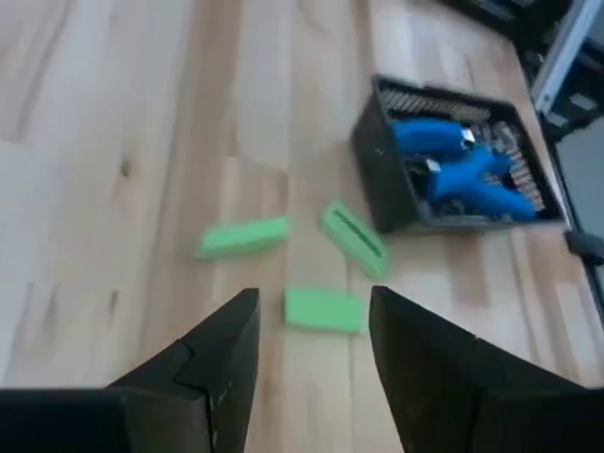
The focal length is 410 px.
Is pixel <566, 361> out past 80cm from the camera? (yes/no)
no
Looking at this photo, is pixel <500, 137> or pixel <378, 111> farther from where the picture was taken?
pixel <500, 137>
Looking at this photo, is pixel <532, 329> farther from the camera than pixel <410, 39>? (yes/no)
no
Please estimate how far pixel <500, 137> lies from pixel <532, 329>.
15.8cm
What distance separates pixel <500, 118> from the camera?
35.1cm
Pixel <463, 300>: more than 18cm from the lens or not? (yes/no)
yes
